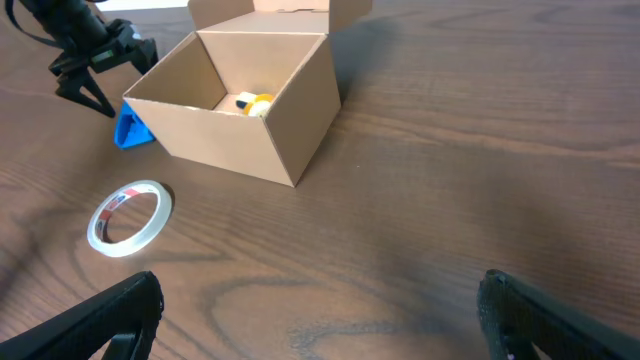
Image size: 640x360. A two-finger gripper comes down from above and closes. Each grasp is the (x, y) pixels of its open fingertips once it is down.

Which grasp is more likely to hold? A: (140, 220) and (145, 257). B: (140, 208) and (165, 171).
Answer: A

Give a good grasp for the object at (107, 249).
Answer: [[88, 257], [113, 232]]

